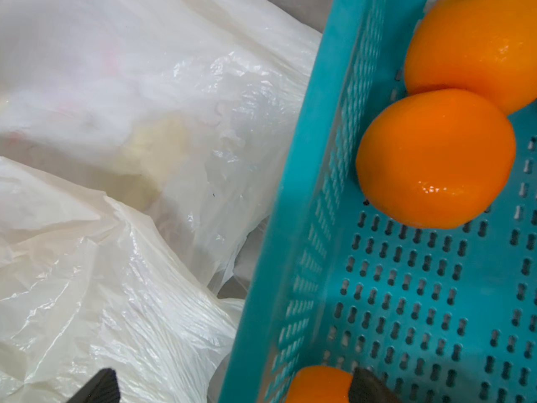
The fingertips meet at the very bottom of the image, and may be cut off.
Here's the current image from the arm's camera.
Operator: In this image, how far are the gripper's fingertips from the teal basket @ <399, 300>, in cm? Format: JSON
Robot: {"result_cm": 13.7}
